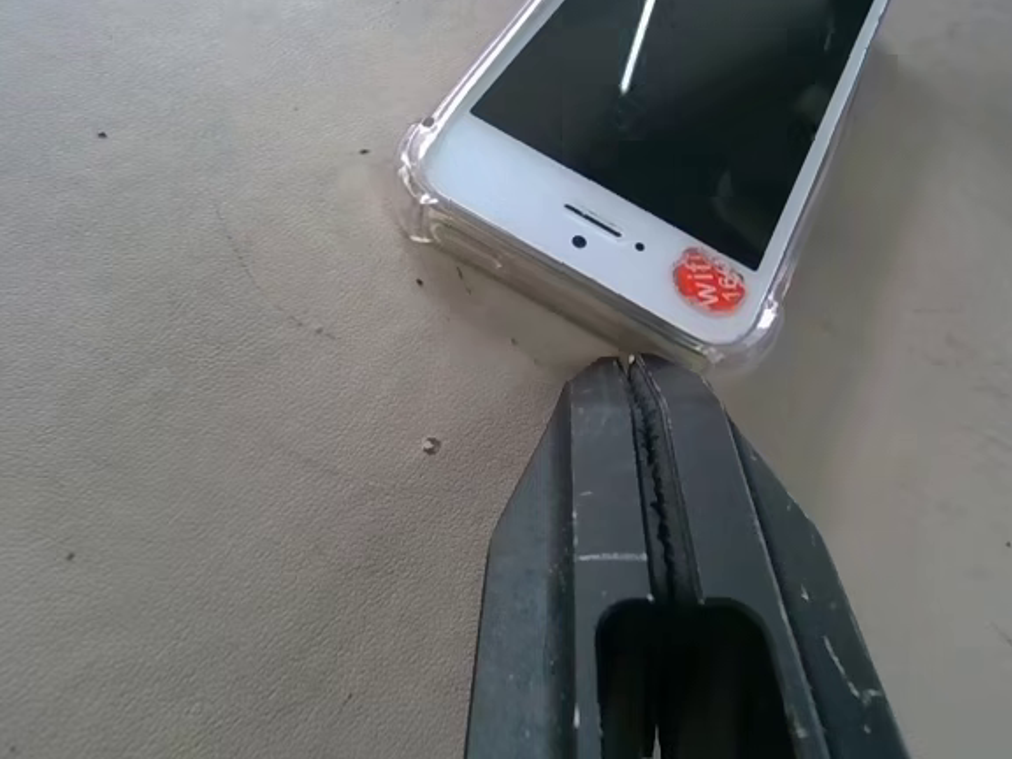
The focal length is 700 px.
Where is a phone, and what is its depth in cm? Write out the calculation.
Position in the image: (626, 160)
Edges: (493, 45), (825, 162)
Size in pixels = √((825 − 493)² + (162 − 45)²) = 352 px
Actual size ≈ 5.8 cm
Depth = focal length × actual size / size in pixels = 700 × 5.8 / 352 = 11.5 cm
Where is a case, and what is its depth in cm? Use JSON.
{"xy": [431, 218], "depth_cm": 10.1}
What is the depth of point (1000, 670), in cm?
9.9
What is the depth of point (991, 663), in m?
0.099
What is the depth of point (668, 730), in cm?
6.3
